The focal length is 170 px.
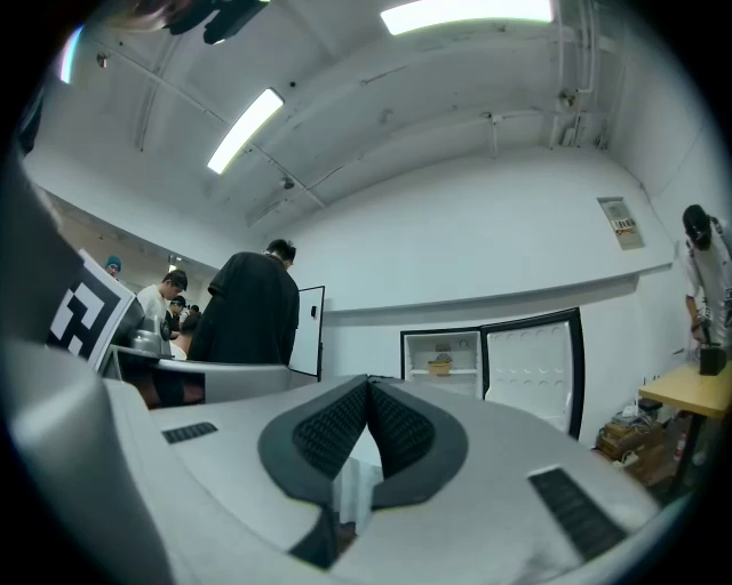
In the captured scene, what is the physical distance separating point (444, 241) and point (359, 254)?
0.880 m

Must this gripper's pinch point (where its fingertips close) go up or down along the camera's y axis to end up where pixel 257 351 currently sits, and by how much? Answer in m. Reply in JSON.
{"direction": "down", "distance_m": 0.196}

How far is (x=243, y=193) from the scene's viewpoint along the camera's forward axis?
2.386m

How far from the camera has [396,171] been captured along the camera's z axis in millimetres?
1894

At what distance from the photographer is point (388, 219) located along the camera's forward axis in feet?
5.905

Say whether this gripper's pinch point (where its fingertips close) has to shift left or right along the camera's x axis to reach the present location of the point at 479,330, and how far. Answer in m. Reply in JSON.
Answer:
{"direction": "right", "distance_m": 0.535}

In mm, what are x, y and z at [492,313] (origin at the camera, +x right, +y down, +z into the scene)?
(1005, 189, 1197)

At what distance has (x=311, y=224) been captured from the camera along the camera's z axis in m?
2.525

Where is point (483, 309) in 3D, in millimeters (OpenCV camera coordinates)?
(949, 155, 1246)

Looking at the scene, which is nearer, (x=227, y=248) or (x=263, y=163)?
(x=263, y=163)

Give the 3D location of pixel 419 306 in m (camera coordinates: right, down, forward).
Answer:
(0.478, 0.152, 1.527)

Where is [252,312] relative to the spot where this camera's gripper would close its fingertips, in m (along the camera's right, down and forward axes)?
(-0.447, 0.036, 0.503)

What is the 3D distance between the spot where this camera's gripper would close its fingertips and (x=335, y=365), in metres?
1.899

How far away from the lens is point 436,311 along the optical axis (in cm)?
144.6

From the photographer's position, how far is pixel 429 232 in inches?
59.64

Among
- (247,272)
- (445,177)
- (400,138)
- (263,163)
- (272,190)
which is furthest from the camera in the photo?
(272,190)

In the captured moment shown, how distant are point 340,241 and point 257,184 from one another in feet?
5.936

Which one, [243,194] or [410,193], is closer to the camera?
[410,193]

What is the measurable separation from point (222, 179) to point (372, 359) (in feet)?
11.475

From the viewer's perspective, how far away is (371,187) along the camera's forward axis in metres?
2.100

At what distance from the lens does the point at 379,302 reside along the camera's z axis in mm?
1586

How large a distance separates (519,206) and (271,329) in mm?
2015

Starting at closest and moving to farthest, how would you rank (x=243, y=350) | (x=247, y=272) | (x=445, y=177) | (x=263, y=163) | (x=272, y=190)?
(x=243, y=350)
(x=247, y=272)
(x=445, y=177)
(x=263, y=163)
(x=272, y=190)

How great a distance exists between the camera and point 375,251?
5.775ft

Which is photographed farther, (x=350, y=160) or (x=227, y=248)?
(x=227, y=248)

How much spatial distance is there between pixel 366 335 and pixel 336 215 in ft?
5.417

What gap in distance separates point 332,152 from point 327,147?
0.272 ft
